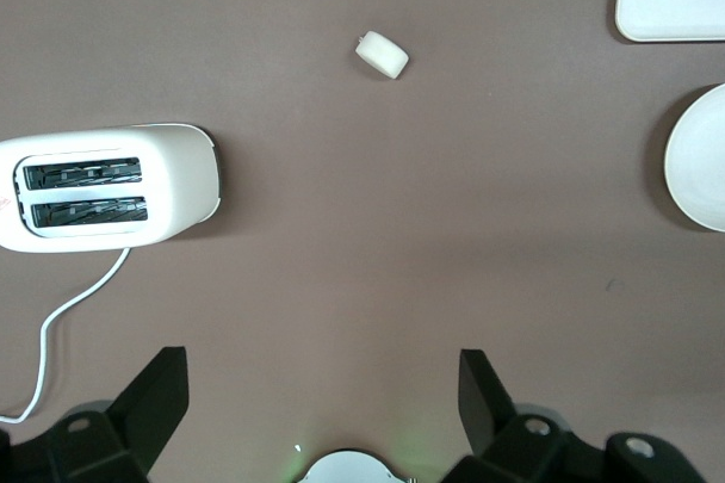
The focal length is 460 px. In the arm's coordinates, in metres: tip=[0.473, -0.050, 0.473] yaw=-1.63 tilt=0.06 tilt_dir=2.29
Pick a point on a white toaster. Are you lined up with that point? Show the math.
White toaster: pixel (118, 187)
Going straight down, the gripper lands at: (359, 201)
Error right in the image ≈ -0.253 m
Error up in the image ≈ 0.039 m
Image right, in the arm's axes = (cos(yaw), sin(yaw)) = (cos(-1.63), sin(-1.63)) = (-0.059, -0.998)
Image up, in the arm's axes = (-sin(yaw), cos(yaw)) = (0.998, -0.059)
Move = error right × image right + error up × image up = -0.253 × (-0.059, -0.998) + 0.039 × (0.998, -0.059) = (0.054, 0.250) m
Target = tip + move = (0.473, -0.050) + (0.054, 0.250) = (0.527, 0.200) m
Distance to move = √(0.054² + 0.250²) = 0.256 m
Lined up (within 0.02 m)? 0.256 ≥ 0.02, so no
